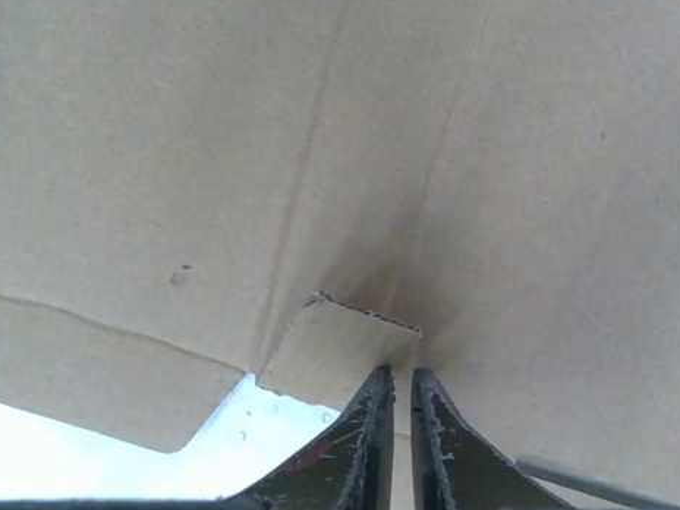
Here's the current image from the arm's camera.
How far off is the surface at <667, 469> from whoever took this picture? 14.8 centimetres from the camera.
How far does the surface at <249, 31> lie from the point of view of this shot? I'd say 14.2 centimetres.
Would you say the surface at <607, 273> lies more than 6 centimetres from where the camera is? yes
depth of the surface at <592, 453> Roughly 15.0 centimetres.
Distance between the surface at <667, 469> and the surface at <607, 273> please Roughly 5.5 centimetres in a straight line.
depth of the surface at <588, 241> Around 13.9 centimetres.
